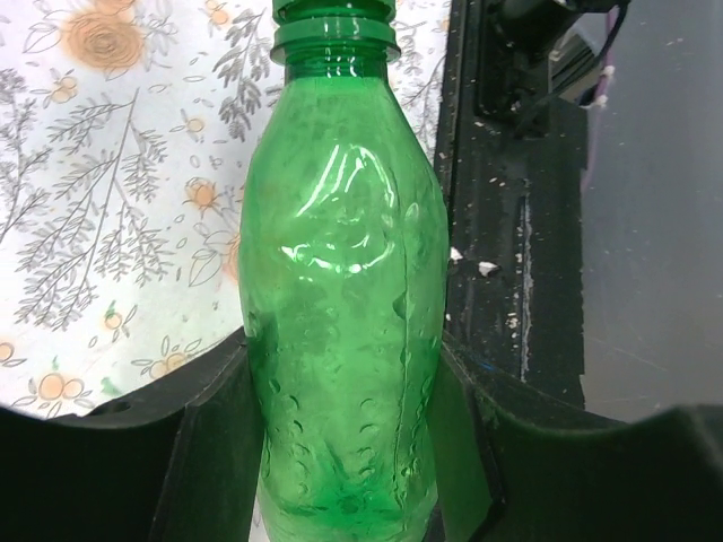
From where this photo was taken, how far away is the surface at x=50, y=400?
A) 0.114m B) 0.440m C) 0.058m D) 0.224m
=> D
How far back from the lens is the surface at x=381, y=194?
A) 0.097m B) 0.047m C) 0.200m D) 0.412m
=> A
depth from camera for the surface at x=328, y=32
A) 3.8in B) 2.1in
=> A
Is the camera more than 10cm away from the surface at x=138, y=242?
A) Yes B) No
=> A
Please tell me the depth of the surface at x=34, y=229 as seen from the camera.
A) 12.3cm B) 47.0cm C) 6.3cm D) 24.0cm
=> D
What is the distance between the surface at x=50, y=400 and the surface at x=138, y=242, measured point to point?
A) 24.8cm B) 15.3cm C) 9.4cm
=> C
